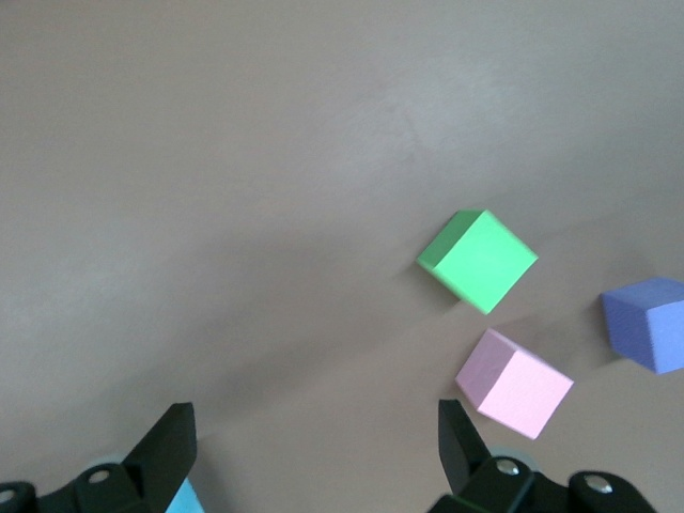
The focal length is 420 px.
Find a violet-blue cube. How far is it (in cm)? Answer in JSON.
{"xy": [647, 324], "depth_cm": 34.5}
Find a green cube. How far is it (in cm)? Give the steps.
Pixel: (478, 260)
Edges: (443, 228), (511, 288)
Size in pixels = sqrt((511 - 443)^2 + (288 - 228)^2) = 91 px
Physical size ≈ 7.8 cm
Depth = focal length * physical size / size in pixels = 420 * 7.8 / 91 = 36.0 cm
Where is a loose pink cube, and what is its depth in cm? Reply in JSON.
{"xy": [515, 383], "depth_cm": 34.3}
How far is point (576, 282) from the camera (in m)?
0.396
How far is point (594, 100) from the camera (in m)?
0.371
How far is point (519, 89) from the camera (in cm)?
36.8
